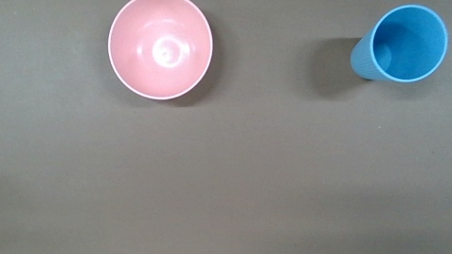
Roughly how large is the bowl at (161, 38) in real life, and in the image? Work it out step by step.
True span: about 13.6 cm
Edges: (122, 7), (197, 82)
Apparent span = sqrt((197 - 122)^2 + (82 - 7)^2) = 106 px
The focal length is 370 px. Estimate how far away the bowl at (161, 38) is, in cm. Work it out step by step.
Distance = focal length * true span / apparent span = 370 * 13.6 / 106 = 47.5 cm
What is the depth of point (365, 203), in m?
0.53
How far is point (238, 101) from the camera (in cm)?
52.3
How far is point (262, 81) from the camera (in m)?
0.52
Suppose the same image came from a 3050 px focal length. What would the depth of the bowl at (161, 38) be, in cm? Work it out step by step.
Distance = focal length * true span / apparent span = 3050 * 13.6 / 106 = 391.3 cm
